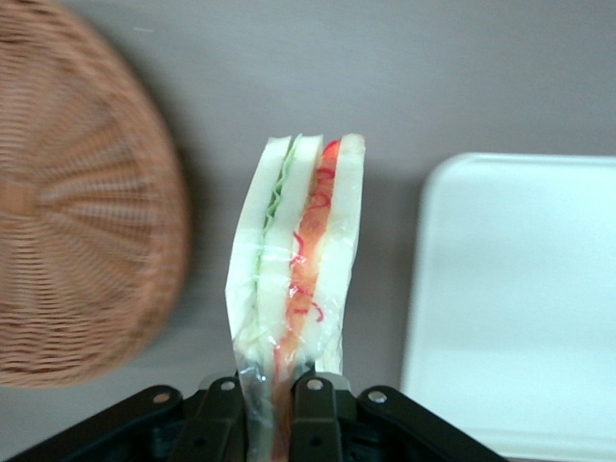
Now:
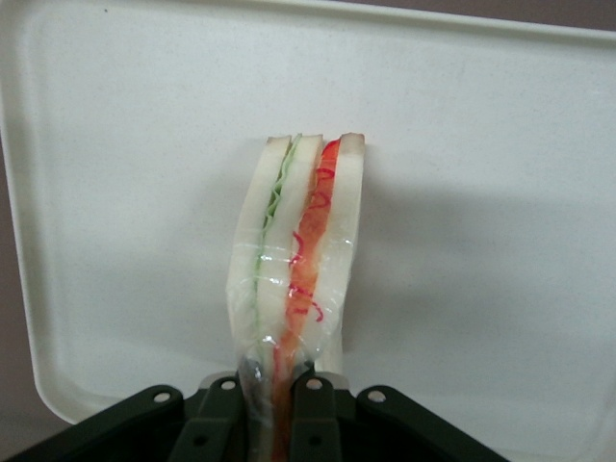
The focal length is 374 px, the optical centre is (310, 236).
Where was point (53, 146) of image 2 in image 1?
[439, 254]
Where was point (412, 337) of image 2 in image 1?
out of view
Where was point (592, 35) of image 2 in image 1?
out of view
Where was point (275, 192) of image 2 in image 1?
moved
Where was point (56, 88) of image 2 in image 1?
[451, 216]
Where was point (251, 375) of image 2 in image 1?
on the gripper
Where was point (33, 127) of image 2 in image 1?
[429, 243]
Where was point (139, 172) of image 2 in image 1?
[501, 268]
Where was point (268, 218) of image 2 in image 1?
moved
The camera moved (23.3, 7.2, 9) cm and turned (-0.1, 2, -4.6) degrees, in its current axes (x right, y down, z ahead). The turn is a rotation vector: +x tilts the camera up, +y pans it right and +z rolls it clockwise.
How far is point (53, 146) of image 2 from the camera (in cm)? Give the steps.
In image 1: (439, 254)
Lens distortion: small
With the camera's turn undone = (439, 254) rotated by (0.1, -2, 4.6) degrees = (423, 263)
Parallax in x = 423 - 53 = 370 px
Pixels from centre = 423 - 310 = 113 px
Depth = (focal length * move right - pixels from centre * move ahead) / parallax = (374 * 23.3 - 113 * 9) / 370 = (8714.2 - 1017) / 370 = 7697.2 / 370 = 20.8 cm
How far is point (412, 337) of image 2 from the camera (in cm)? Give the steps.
In image 1: out of view, so can't triangulate
Depth by eye ~ 22.6 cm
